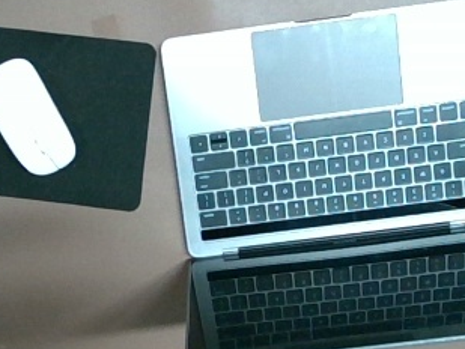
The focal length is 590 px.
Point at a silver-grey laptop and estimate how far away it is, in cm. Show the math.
Location: (330, 131)
Endpoints: (323, 20), (352, 238)
Size in pixels = √((352 - 323)² + (238 - 20)²) = 220 px
Physical size ≈ 20.9 cm
Depth = focal length · physical size / size in pixels = 590 · 20.9 / 220 = 56.0 cm
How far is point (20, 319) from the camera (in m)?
0.592
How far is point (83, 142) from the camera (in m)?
0.565
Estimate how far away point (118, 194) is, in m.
0.572
